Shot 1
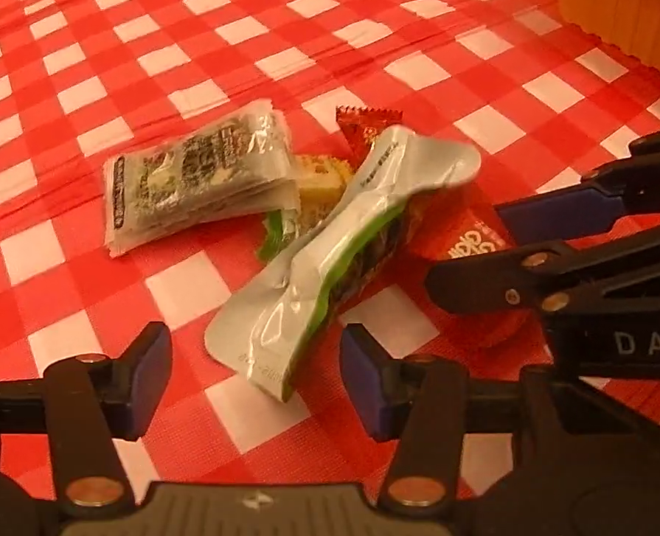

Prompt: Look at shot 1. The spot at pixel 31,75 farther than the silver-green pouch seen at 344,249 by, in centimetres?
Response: 13.7 centimeters

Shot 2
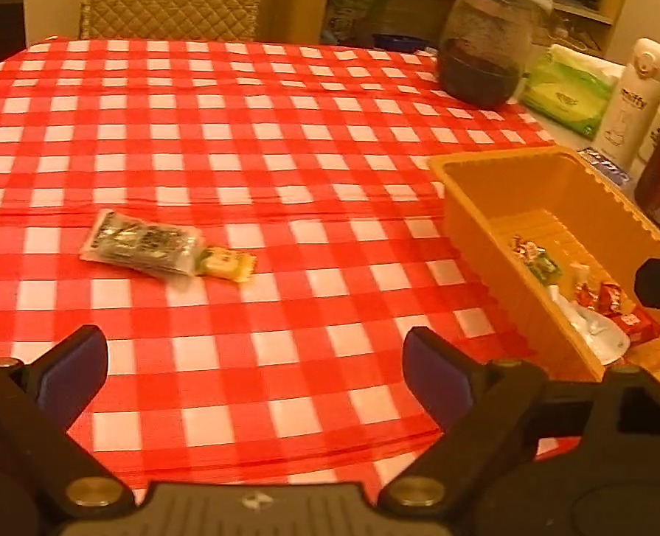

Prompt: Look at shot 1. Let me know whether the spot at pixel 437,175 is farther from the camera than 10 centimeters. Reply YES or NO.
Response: YES

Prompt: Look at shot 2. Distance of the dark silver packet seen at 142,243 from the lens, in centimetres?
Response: 38.9 centimeters

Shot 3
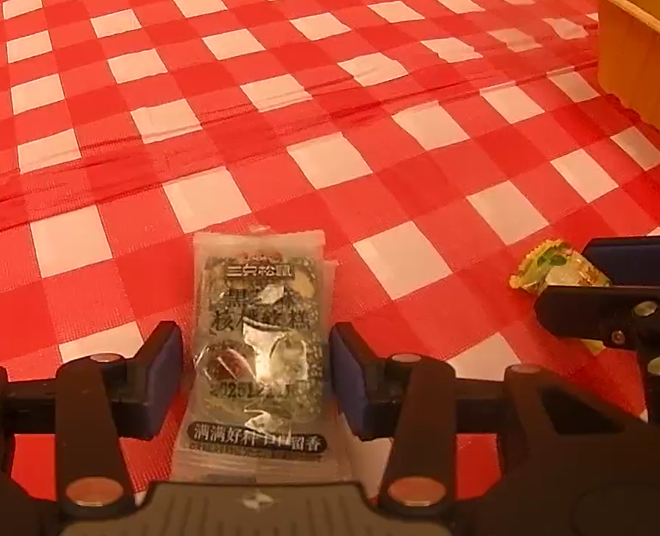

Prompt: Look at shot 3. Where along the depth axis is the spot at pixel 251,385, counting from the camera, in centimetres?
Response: 14.3 centimeters

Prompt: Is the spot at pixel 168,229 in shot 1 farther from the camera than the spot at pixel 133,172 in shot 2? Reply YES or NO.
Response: NO

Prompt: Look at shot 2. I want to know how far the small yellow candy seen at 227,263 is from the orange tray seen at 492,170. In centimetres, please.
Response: 27.0 centimeters

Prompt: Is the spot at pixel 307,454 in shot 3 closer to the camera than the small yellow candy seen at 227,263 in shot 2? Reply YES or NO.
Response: YES

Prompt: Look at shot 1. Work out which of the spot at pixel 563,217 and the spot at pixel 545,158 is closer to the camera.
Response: The spot at pixel 563,217

